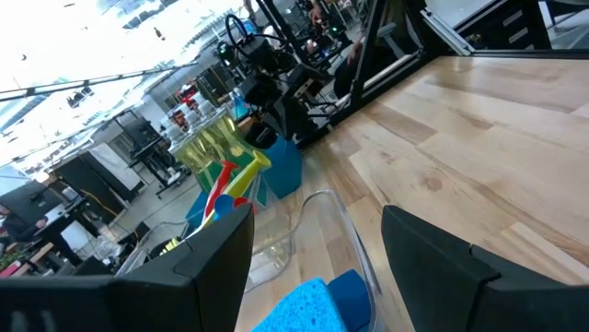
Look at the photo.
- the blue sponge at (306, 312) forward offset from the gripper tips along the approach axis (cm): 9.5
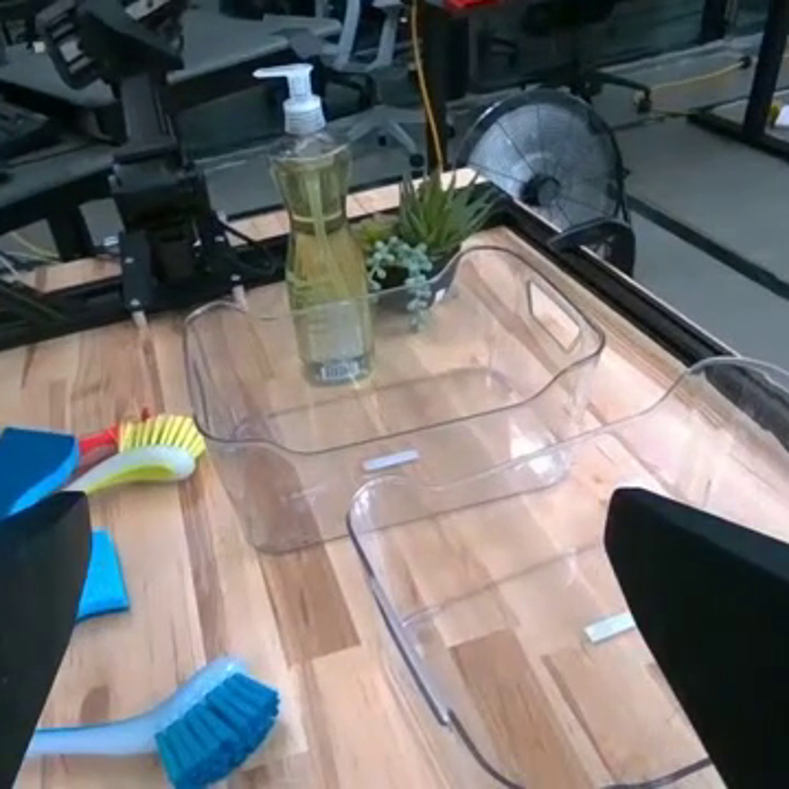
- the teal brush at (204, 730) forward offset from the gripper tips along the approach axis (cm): 16.9
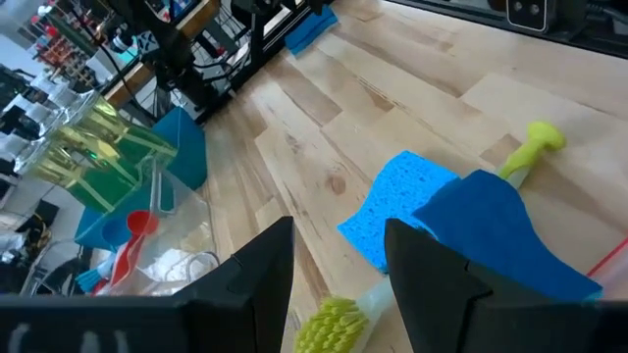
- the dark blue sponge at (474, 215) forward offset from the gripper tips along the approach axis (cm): 10.4
